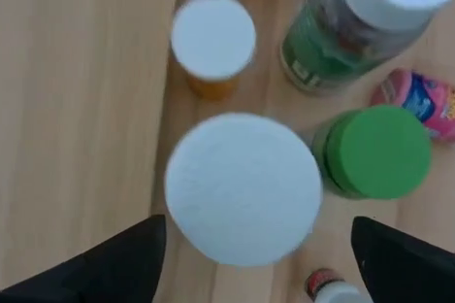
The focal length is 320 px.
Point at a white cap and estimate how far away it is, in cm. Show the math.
Location: (213, 33)
Endpoints: (171, 40), (255, 40)
Size in pixels = 255 - 171 = 84 px
Real size: about 4.4 cm
Distance from the camera = focal length * real size / size in pixels = 320 * 4.4 / 84 = 16.8 cm
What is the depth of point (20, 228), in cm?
17.8
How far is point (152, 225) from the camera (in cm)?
9.5
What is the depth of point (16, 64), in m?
0.176
